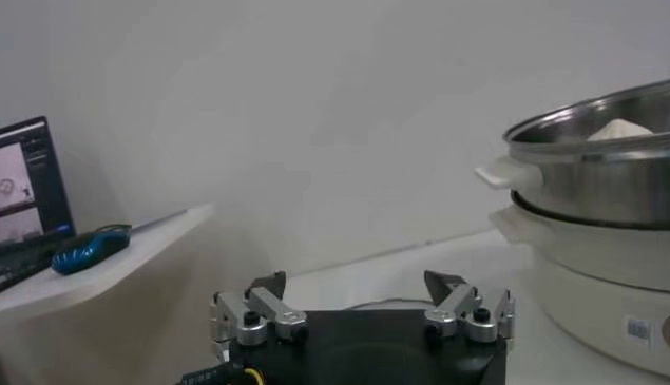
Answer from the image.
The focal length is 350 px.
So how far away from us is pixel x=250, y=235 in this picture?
Pixel x=250, y=235 sits about 747 millimeters away.
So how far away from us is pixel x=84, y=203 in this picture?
Pixel x=84, y=203 sits about 771 millimeters away.
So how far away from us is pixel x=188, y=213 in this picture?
Pixel x=188, y=213 sits about 614 millimeters away.
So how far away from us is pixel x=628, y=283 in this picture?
Pixel x=628, y=283 sits about 284 millimeters away.
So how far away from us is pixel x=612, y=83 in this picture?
Pixel x=612, y=83 sits about 600 millimeters away.
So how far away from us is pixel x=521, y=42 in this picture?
Pixel x=521, y=42 sits about 602 millimeters away.
